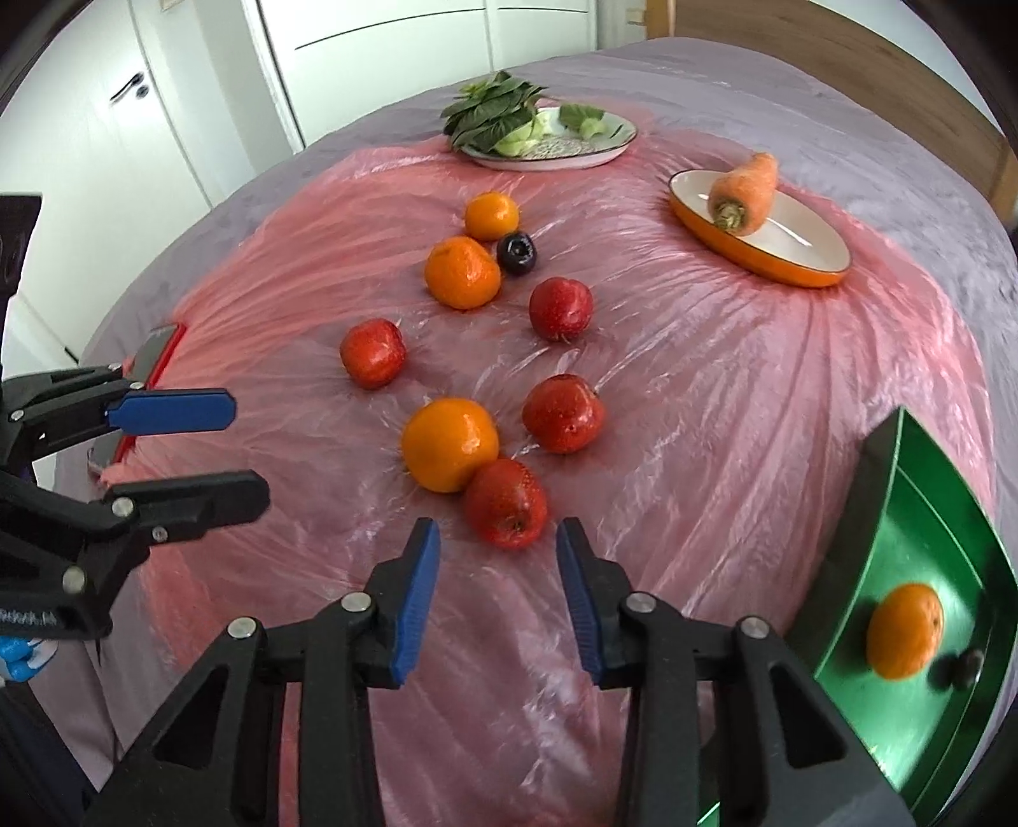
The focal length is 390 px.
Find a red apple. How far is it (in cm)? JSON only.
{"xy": [506, 504], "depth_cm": 13.9}
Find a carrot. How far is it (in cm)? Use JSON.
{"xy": [761, 220], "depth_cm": 21.3}
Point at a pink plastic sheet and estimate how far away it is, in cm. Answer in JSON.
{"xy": [732, 395], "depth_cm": 15.9}
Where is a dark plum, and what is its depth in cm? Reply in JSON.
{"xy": [516, 253], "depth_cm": 22.1}
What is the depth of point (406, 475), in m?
0.168
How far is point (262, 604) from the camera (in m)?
0.140
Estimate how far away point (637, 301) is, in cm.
20.0
